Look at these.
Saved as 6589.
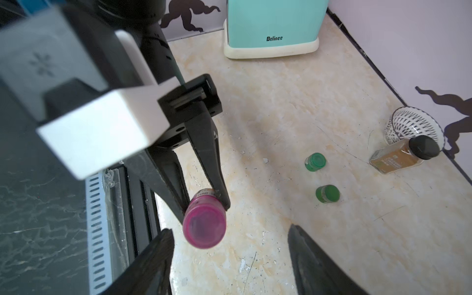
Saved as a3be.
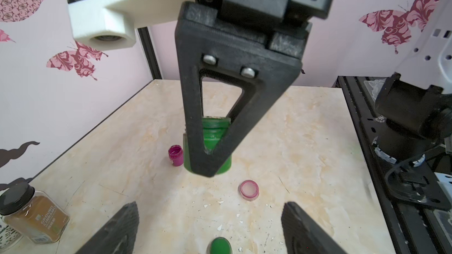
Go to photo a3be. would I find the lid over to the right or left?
left
